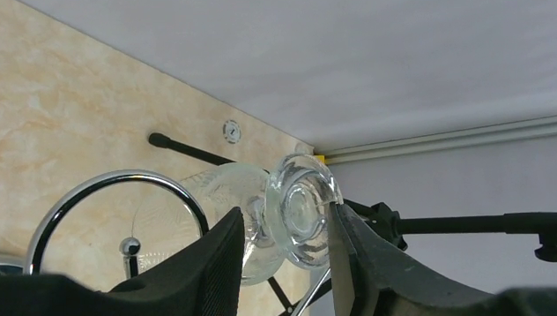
Operator: The surface at x=303, y=234 nearer to the lens than the surface at x=269, y=139? Write 1 for yes and 0 for no.
Robot: 1
Operator: The surface at x=370, y=280 nearer to the lens than the surface at x=337, y=18? Write 1 for yes and 0 for no.
Robot: 1
Operator: The surface at x=449, y=189 nearer to the lens than the surface at x=315, y=37? Write 1 for yes and 0 for no.
Robot: 0
Operator: Measure the straight-line distance from the surface at x=299, y=94 to the surface at x=315, y=37. Answer in a sentence.
Robot: The vector from the surface at x=299, y=94 to the surface at x=315, y=37 has a length of 15.5 cm.
Operator: distance from camera to the surface at x=299, y=94? Answer in a sentence.
Robot: The camera is separated from the surface at x=299, y=94 by 61.8 cm.
